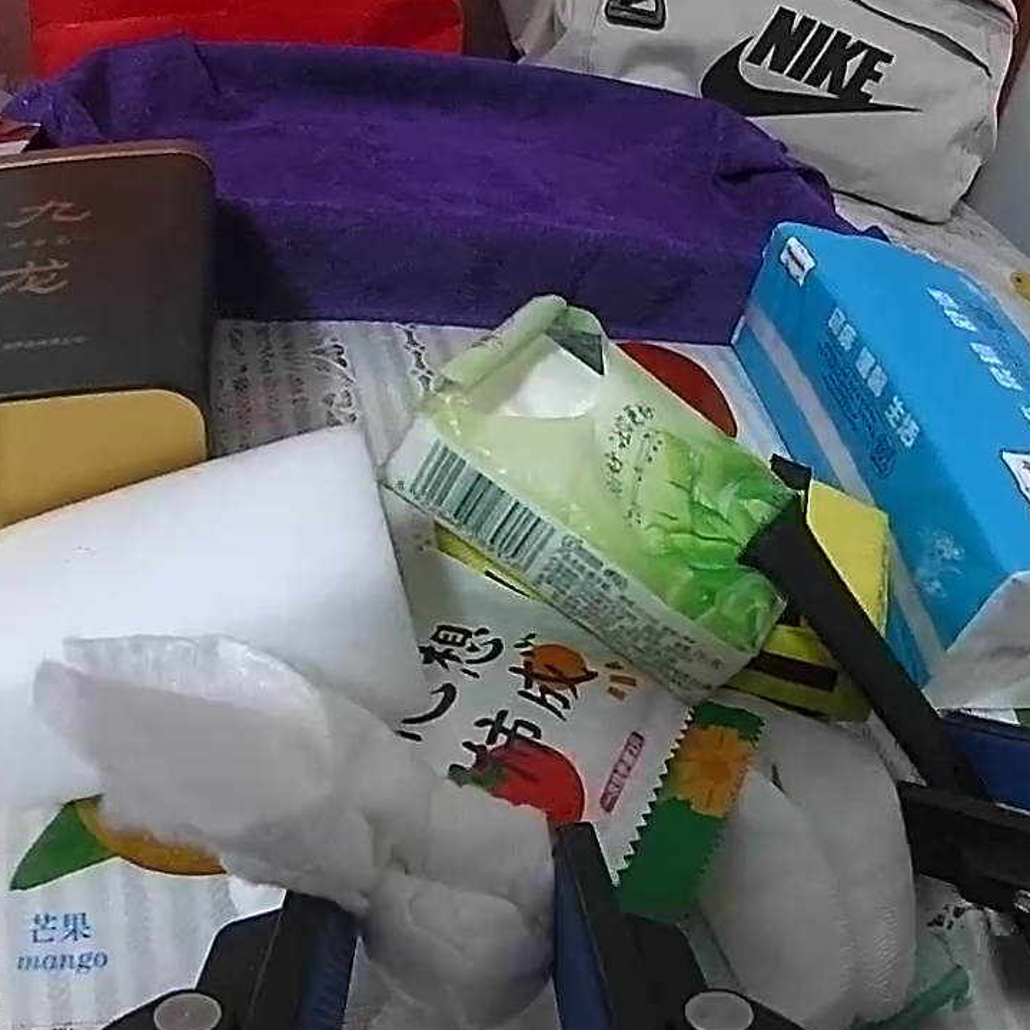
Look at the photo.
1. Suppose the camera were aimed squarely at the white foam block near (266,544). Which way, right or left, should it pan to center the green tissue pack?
right
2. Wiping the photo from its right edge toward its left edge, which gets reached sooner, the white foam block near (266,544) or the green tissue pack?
the green tissue pack
